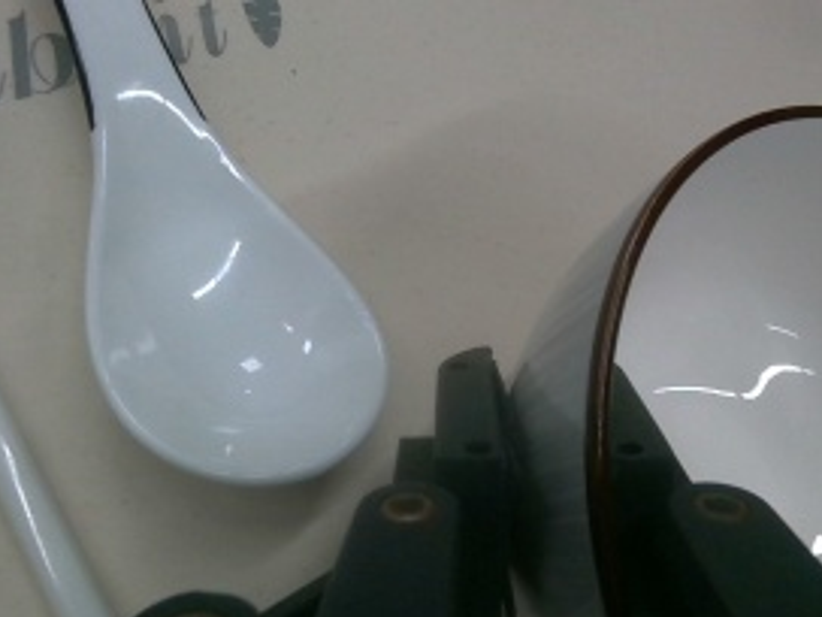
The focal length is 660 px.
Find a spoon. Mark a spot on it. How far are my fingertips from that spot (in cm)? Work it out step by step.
Where the fingertips would meet: pixel (516, 406), depth ≈ 11.4 cm
Spoon: pixel (216, 325), depth ≈ 10.4 cm
Forward = object depth - fingertip depth = 10.4 - 11.4 = -1.0 cm
Right of the fingertips ≈ -4.8 cm
Down from the fingertips ≈ -1.3 cm
Total distance = √(forward² + right² + down²) = √((-1.0)² + (-4.8)² + (-1.3)²) = 5.1 cm
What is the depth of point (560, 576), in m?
0.077
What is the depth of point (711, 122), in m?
0.207
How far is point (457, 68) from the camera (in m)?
0.165
